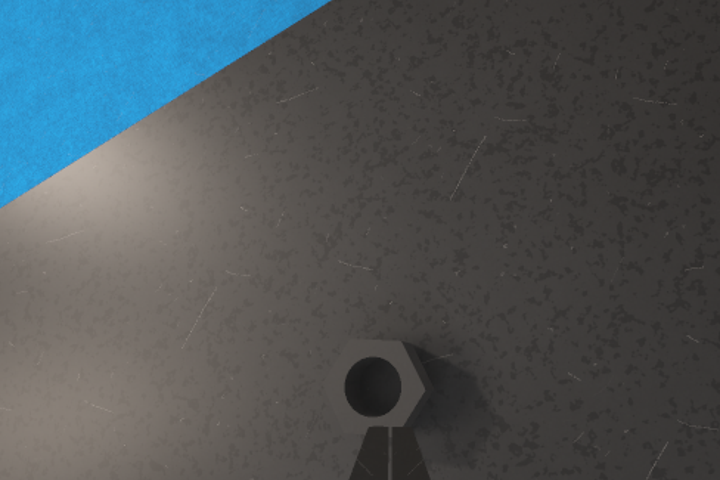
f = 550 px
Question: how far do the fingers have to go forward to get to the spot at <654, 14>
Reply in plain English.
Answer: The spot at <654, 14> lies ahead of the gripper tips, along the gripper axis, by 12.0 cm.

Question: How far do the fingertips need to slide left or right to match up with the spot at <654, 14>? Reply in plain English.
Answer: The TCP must translate sideways to align with the spot at <654, 14>, by 11.8 cm to the right.

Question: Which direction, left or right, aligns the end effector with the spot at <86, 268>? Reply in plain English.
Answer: With respect to the fingers, the spot at <86, 268> is located on the left.

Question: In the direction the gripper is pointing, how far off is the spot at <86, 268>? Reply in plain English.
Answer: In the gripper's forward direction, the gap from the tips to the spot at <86, 268> measures 14.0 cm.

